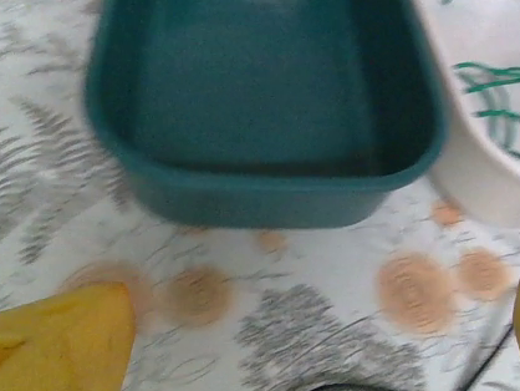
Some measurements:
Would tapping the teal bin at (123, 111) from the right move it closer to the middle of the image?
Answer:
no
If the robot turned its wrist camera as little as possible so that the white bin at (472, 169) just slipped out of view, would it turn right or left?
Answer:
left
